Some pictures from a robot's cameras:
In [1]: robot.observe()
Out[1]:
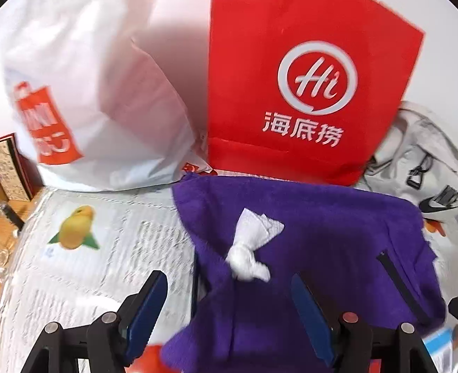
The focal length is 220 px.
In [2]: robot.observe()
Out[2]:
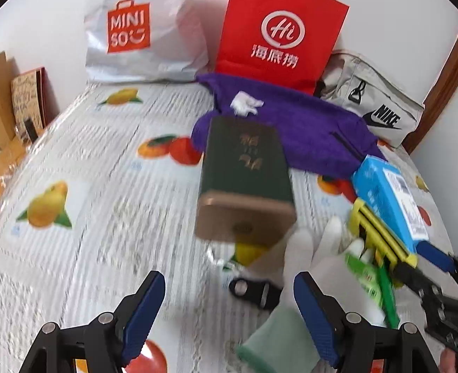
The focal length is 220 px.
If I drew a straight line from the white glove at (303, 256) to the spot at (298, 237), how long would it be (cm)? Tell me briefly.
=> 2.1cm
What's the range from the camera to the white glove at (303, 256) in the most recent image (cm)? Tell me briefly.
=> About 18.1cm.
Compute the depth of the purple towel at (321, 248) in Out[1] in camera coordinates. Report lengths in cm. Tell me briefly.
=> Maybe 23.4cm.
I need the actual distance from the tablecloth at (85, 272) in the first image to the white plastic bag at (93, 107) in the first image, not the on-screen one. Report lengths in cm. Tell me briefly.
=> Straight line: 17.3cm.
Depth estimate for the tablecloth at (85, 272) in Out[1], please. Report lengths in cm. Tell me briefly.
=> 18.8cm from the camera.
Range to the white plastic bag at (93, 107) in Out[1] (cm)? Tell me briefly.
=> Roughly 14.4cm.
